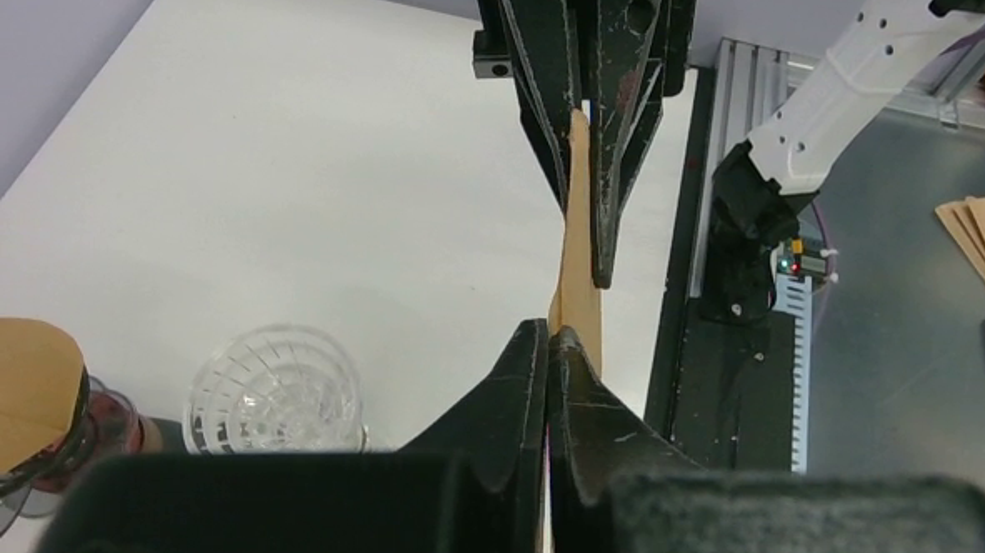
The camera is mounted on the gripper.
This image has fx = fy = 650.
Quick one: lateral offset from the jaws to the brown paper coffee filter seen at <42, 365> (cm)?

I'd say 29.5 cm to the left.

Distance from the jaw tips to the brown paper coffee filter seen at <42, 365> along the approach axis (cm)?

Roughly 11.1 cm ahead of the tips.

